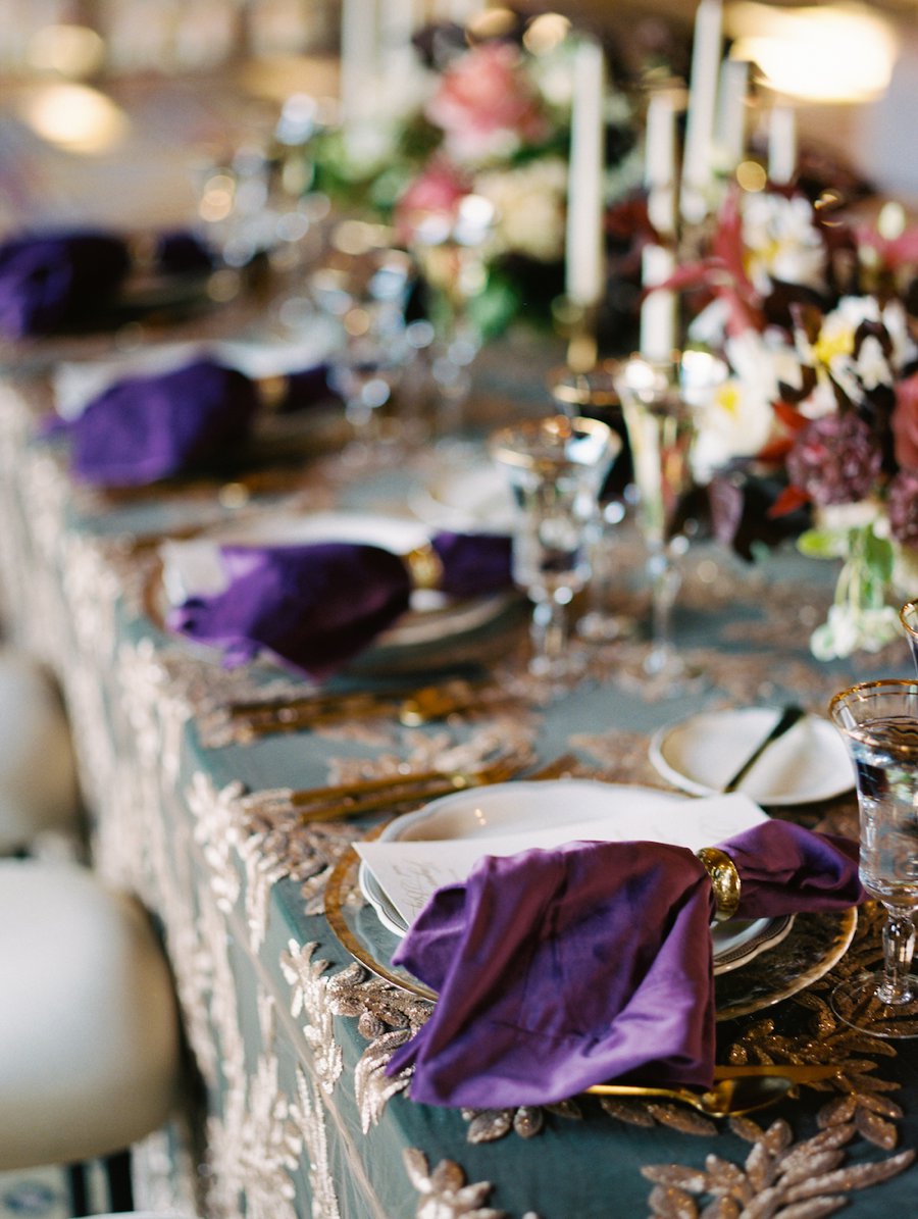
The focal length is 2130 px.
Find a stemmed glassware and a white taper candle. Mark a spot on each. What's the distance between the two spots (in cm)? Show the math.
Stemmed glassware: at (666, 483), depth: about 155.2 cm
White taper candle: at (585, 180), depth: about 215.3 cm
Gap in the image plane: about 34.3 cm
Depth gap = 215.3 - 155.2 = 60.1 cm
Distance = sqrt(gap in the image plane^2 + depth gap^2) = sqrt(34.3^2 + 60.1^2) = 69.2 cm
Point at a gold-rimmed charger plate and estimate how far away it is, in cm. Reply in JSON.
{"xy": [731, 987], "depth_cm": 117.2}
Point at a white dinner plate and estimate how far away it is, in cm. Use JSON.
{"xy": [581, 812], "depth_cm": 133.6}
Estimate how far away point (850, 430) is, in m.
1.443
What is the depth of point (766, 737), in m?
1.449
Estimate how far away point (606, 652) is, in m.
1.656
